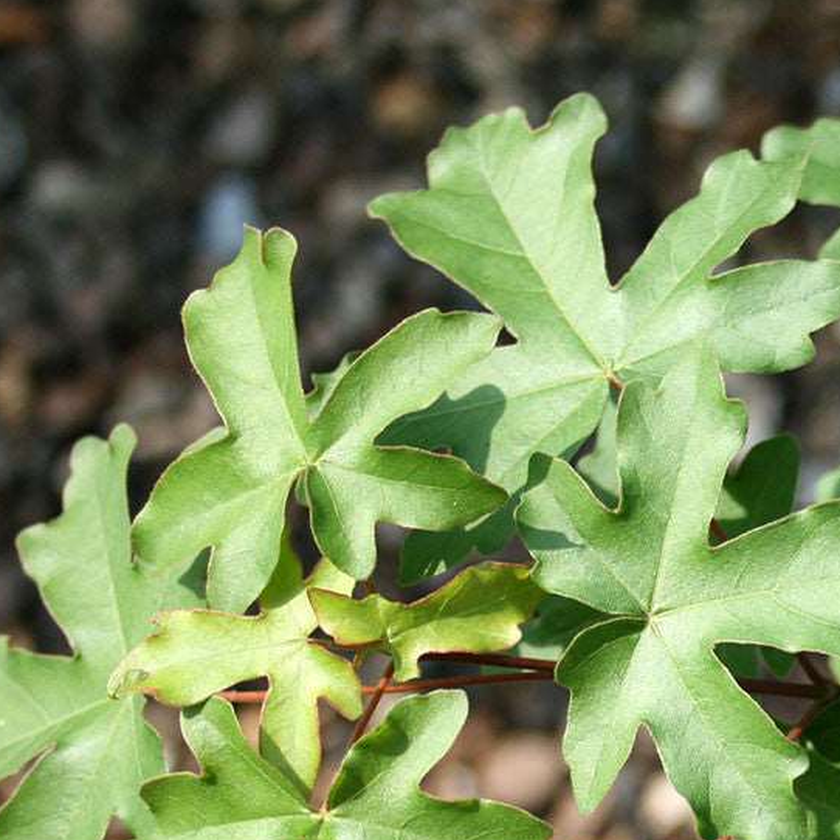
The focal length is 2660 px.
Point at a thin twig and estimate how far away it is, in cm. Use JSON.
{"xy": [537, 673], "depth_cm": 32.4}
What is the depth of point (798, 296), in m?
0.316
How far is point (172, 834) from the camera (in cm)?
29.8
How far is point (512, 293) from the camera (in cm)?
32.8
